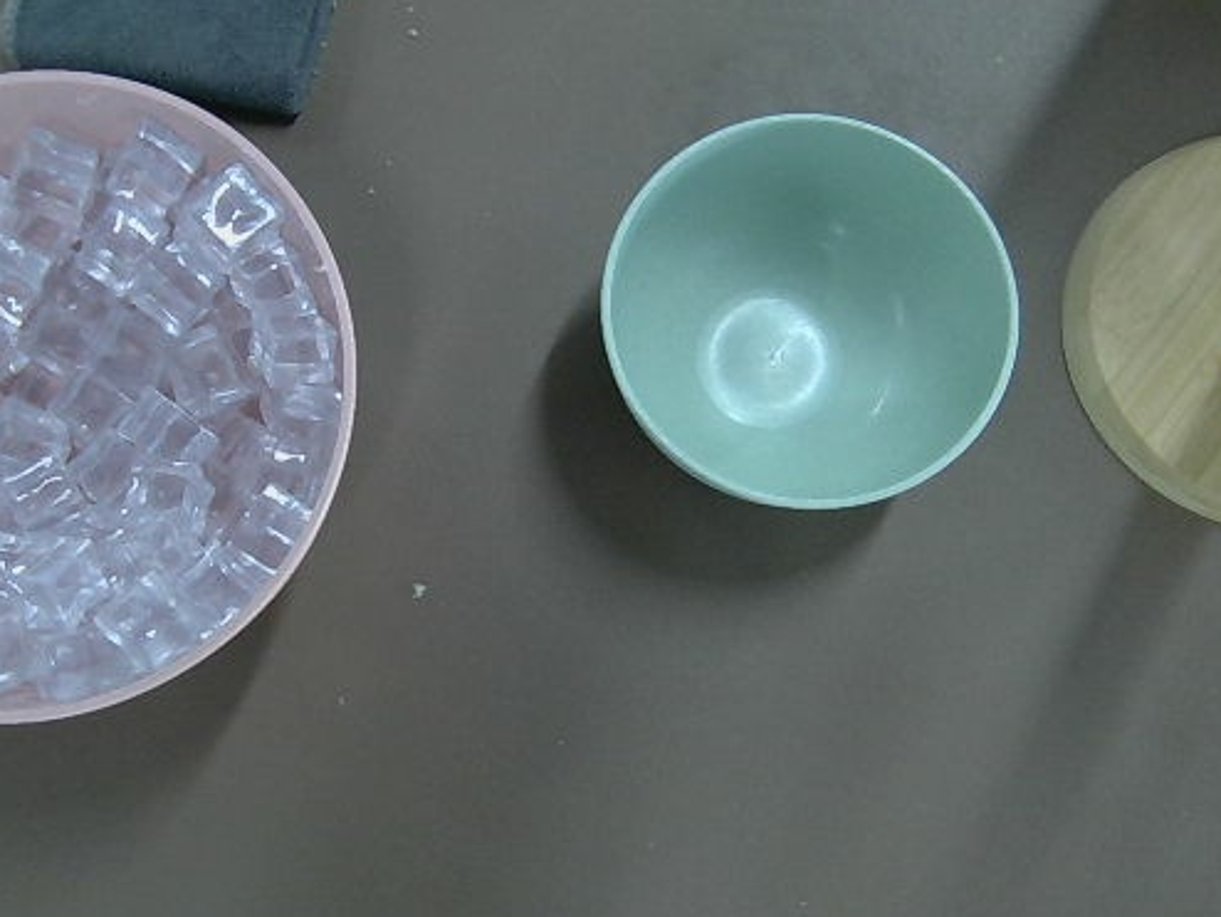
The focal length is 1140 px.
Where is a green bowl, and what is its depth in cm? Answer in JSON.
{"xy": [811, 292], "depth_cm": 41.6}
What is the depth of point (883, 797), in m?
0.399
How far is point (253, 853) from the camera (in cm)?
40.5
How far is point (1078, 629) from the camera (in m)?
0.406
